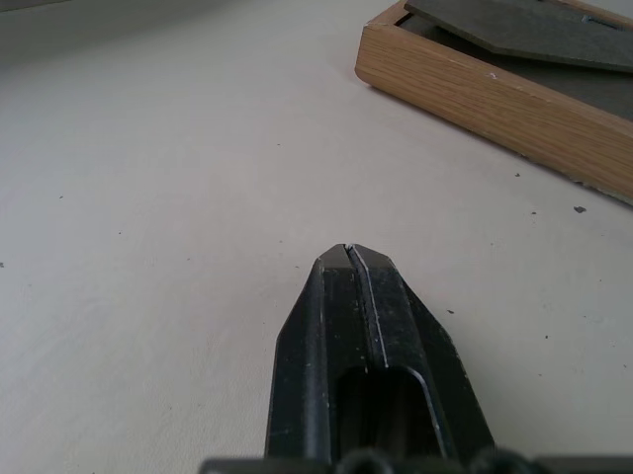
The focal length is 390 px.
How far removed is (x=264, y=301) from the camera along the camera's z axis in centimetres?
11.0

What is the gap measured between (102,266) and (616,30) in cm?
26.5

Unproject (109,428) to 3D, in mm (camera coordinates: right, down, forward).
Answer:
(-47, 43, 87)

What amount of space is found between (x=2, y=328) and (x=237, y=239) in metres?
0.065

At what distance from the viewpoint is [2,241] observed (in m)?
0.114

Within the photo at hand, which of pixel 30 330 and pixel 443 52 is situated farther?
pixel 443 52

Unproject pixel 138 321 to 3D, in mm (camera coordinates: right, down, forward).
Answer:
(-47, 22, 102)

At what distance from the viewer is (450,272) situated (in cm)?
12.1

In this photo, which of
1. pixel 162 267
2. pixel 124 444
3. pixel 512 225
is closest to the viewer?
pixel 124 444

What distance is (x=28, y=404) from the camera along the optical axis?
0.288ft

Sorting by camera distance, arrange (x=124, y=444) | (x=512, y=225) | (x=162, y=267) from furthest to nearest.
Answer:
(x=512, y=225)
(x=162, y=267)
(x=124, y=444)

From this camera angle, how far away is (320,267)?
3.11 inches

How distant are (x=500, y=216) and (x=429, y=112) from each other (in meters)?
0.059

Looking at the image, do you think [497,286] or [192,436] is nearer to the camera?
[192,436]

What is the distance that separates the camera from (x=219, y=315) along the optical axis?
4.17 inches

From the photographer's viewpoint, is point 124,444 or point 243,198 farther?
point 243,198

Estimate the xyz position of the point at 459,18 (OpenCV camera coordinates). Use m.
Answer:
(0.058, -0.090, 0.157)

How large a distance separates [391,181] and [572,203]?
73 mm

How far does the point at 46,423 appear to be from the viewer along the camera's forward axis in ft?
0.281

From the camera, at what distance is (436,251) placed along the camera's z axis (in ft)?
0.416

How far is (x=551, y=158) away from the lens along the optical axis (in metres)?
0.149

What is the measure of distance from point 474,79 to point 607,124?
0.049 meters
